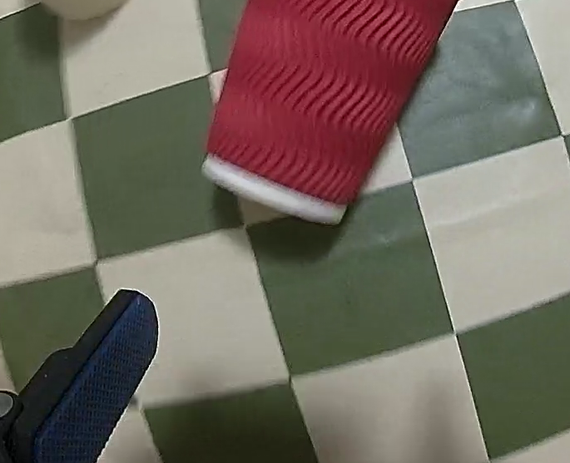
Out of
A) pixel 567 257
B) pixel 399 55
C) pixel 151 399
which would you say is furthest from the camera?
pixel 151 399

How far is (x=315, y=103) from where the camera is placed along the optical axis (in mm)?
169

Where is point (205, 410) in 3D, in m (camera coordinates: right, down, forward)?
(-0.041, 0.088, 0.240)

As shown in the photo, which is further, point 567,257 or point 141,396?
point 141,396

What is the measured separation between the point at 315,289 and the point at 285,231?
0.03 meters

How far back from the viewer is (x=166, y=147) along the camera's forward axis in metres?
0.24

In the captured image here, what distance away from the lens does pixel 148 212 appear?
0.24m

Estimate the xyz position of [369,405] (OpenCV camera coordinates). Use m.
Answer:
(0.037, 0.083, 0.232)

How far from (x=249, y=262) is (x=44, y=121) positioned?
5.19 inches

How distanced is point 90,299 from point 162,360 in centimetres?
4.7

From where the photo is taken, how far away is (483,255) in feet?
0.74

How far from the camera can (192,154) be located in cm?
23.9

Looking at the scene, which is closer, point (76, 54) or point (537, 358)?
point (537, 358)

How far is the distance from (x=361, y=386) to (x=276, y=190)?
0.11 meters

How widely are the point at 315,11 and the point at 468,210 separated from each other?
118mm

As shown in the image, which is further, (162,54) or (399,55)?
(162,54)

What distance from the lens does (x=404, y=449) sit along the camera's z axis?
0.23 m

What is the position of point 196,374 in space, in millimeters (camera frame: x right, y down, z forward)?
(-44, 70, 241)

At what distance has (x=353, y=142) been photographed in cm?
17.8

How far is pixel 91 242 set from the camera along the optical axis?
245 mm

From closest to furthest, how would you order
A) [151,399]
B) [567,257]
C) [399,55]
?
[399,55], [567,257], [151,399]

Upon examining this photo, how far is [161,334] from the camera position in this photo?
24.2 centimetres

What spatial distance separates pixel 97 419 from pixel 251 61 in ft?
0.42
